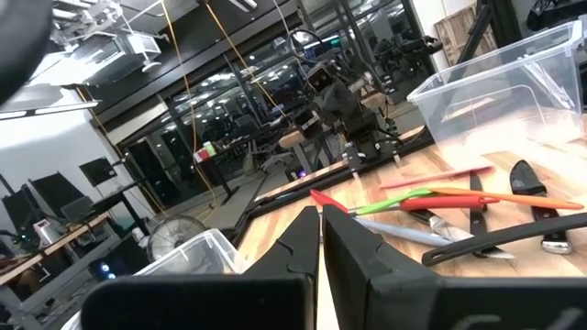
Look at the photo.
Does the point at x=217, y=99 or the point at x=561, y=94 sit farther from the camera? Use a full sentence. Of the point at x=217, y=99 and the point at x=561, y=94, the one farther from the camera is the point at x=217, y=99.
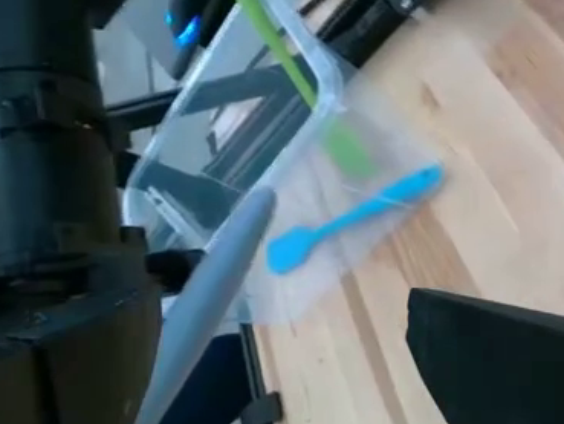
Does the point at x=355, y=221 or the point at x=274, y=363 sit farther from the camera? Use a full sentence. Of the point at x=355, y=221 and the point at x=274, y=363, the one farther from the camera is the point at x=274, y=363.
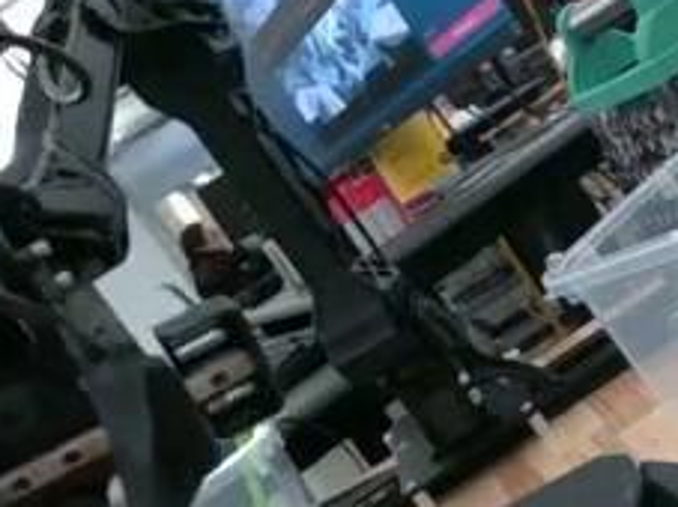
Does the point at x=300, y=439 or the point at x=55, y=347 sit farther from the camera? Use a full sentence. Of the point at x=300, y=439 and the point at x=55, y=347, the one farther from the camera is the point at x=300, y=439.
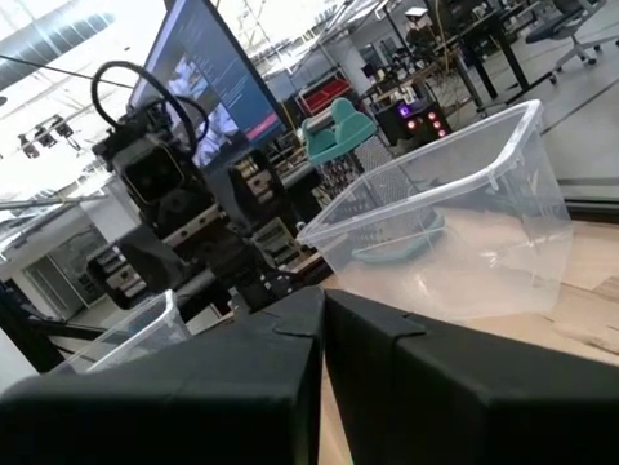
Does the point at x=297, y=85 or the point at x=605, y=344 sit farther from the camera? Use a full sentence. Of the point at x=297, y=85 and the point at x=605, y=344, the one farther from the camera is the point at x=297, y=85.
